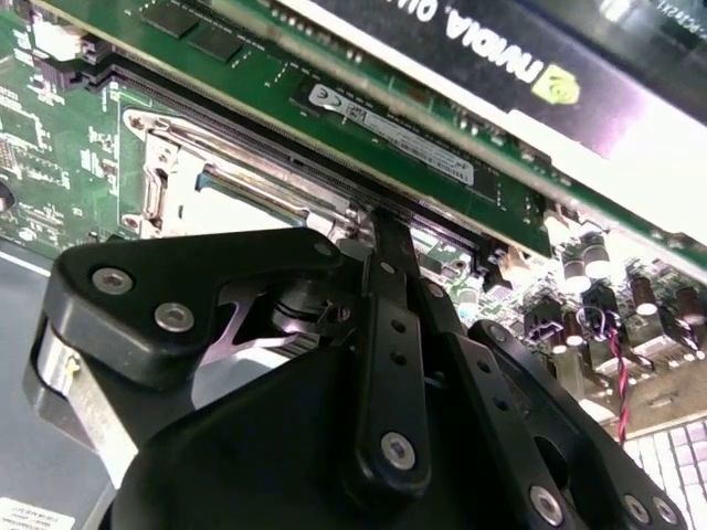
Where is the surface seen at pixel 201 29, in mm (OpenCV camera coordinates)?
(-37, -58, 108)

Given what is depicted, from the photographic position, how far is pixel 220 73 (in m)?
0.101

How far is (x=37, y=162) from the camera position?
0.178 metres

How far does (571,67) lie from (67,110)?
0.168 meters

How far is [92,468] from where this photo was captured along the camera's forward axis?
191mm

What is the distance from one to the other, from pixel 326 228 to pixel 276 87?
6.4cm

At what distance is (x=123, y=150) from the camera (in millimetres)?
162

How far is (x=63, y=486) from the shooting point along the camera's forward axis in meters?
0.184

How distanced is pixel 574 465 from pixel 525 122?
79 millimetres

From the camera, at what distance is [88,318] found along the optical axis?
6.8 centimetres

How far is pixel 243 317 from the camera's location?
0.101m

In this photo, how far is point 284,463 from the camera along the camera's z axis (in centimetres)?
6.2

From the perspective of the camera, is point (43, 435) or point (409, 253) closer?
point (409, 253)

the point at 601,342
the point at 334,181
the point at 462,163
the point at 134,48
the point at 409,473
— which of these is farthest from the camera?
the point at 601,342

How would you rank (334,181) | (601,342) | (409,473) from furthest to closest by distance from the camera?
(601,342) → (334,181) → (409,473)

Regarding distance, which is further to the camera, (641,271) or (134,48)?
(641,271)

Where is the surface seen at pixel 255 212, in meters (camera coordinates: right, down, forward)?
(-0.035, -0.018, 0.160)

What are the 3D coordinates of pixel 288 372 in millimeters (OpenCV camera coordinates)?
(-11, 20, 79)

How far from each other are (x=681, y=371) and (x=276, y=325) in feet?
0.489

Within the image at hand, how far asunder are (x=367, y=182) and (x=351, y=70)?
10.1cm

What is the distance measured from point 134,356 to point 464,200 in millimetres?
82

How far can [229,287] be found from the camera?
8.9 cm

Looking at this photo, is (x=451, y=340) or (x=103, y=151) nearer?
(x=451, y=340)
